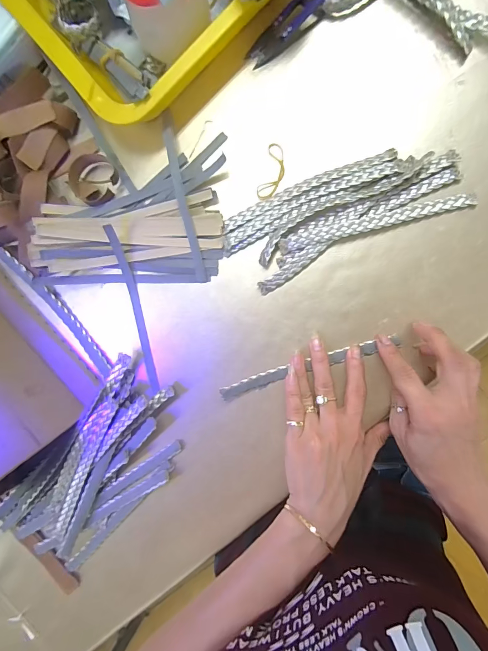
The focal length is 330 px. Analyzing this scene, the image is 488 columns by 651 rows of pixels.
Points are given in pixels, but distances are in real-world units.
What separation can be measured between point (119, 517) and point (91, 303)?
229 mm

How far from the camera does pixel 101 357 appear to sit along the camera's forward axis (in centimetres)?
34.0

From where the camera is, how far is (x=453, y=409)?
10.20 inches

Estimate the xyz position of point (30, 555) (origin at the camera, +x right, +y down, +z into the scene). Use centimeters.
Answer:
(-23.7, 25.6, 37.0)

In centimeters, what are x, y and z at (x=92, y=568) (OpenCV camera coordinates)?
(-16.8, 26.9, 36.9)

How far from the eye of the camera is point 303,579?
0.880 feet

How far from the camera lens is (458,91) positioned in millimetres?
288

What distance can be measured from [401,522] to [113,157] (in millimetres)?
473

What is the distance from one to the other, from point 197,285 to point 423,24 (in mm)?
301

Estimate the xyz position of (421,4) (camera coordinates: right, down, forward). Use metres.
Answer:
(0.152, -0.274, 0.285)

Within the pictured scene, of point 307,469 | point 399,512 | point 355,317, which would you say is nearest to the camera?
point 307,469

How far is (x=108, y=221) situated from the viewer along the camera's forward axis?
0.323m

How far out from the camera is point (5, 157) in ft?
1.039

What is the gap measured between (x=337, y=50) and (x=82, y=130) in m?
0.252

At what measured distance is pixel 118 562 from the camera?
1.208 feet

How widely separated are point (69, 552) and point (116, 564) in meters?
0.054

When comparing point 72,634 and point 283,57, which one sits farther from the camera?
point 72,634

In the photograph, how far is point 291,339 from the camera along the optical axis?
32.2 cm

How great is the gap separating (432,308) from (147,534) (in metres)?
0.373

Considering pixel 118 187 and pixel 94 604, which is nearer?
pixel 118 187

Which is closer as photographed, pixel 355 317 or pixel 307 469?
pixel 307 469

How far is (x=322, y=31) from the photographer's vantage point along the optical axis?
299 millimetres

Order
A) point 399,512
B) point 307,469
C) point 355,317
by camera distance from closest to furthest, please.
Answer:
1. point 307,469
2. point 355,317
3. point 399,512
